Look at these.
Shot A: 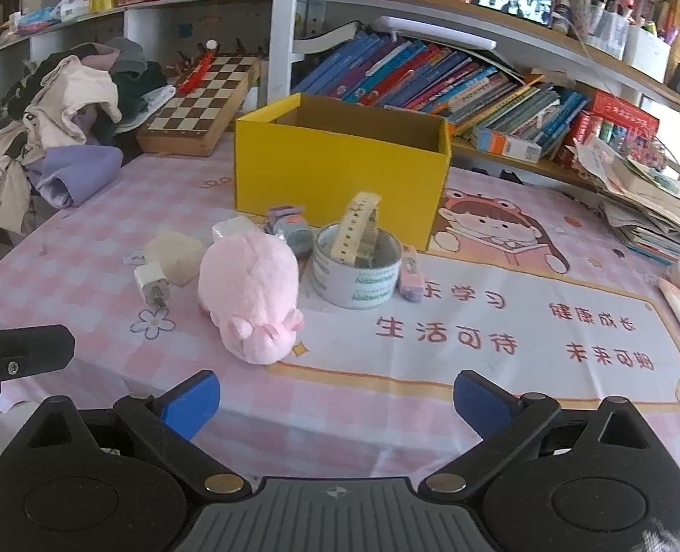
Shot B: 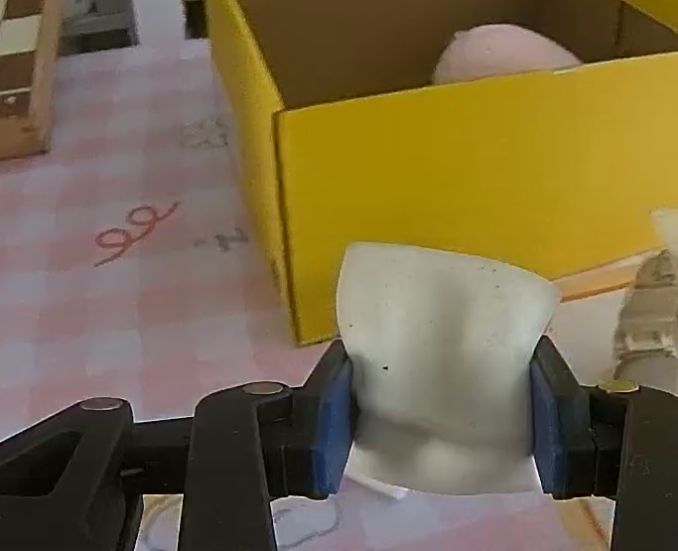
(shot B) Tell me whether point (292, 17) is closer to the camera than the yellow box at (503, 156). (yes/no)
No.
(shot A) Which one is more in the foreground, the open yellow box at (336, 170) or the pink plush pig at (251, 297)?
It looks like the pink plush pig is nearer.
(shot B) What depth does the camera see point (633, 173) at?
Around 32.5 cm.
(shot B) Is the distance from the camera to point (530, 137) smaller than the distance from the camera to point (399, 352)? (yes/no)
No.
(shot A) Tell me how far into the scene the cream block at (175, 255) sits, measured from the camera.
It's about 32.6 cm away.
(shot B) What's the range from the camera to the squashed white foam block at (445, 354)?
13.6 cm, roughly.
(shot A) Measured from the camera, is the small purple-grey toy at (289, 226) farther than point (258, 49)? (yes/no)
No.
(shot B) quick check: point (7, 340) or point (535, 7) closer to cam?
Should be point (7, 340).
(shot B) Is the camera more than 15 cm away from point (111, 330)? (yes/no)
Yes.
